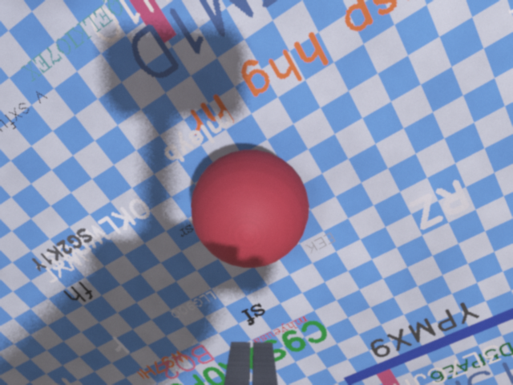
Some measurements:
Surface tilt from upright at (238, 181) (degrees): 40
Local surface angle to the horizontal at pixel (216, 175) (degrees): 64
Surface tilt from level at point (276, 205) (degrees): 37
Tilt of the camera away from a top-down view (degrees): 22
